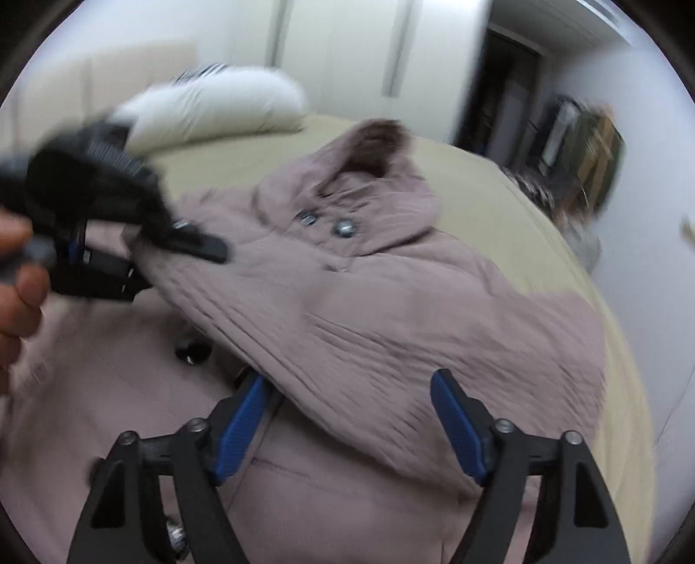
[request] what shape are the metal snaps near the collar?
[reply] they're round.
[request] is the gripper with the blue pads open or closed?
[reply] it's open, with its two jaws spread apart.
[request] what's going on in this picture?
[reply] a pinkish-mauve garment with snap buttons is spread out on a bed in a bedroom, with a black gripper holding its fabric on the left and another gripper's jaws with blue pads in the foreground.
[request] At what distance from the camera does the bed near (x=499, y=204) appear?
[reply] 59.7 centimeters
